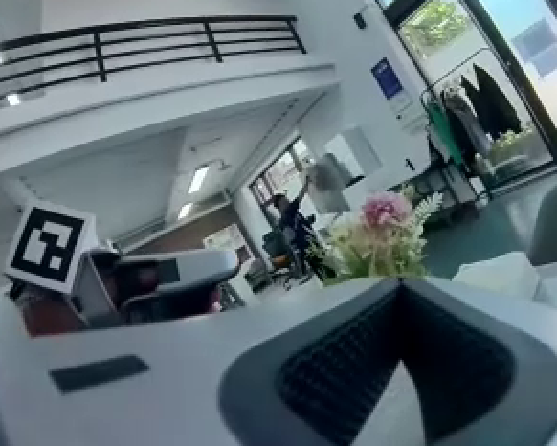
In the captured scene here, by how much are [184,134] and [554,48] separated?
14.369 feet

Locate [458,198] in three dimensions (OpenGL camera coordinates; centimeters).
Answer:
(204.7, 20.5, -293.1)

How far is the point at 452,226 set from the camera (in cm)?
289.9

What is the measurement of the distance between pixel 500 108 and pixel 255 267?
540.6cm

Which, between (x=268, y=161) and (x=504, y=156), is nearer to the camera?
(x=504, y=156)

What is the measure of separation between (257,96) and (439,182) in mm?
2337

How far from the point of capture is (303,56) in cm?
344.1

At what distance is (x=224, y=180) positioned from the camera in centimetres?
629.6

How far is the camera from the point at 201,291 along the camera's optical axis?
0.288 meters

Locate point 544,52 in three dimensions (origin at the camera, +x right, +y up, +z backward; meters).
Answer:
(2.425, 1.546, -1.586)

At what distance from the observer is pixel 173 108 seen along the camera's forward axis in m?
2.797

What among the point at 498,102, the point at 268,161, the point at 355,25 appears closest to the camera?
the point at 498,102

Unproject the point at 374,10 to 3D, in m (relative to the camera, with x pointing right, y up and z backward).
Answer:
(0.982, 2.573, -2.777)

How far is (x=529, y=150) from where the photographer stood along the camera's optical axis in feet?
7.262

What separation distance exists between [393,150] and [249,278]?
13.264ft

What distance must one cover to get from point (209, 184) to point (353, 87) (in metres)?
3.574

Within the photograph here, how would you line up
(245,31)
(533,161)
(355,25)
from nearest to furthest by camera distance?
(533,161)
(355,25)
(245,31)

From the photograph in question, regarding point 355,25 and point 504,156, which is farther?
point 355,25

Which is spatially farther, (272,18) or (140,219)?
(140,219)

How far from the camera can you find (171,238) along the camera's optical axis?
6487 mm

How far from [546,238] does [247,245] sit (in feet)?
20.596

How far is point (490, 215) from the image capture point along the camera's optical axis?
95.76 inches

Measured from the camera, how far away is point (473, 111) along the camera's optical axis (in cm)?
226.2
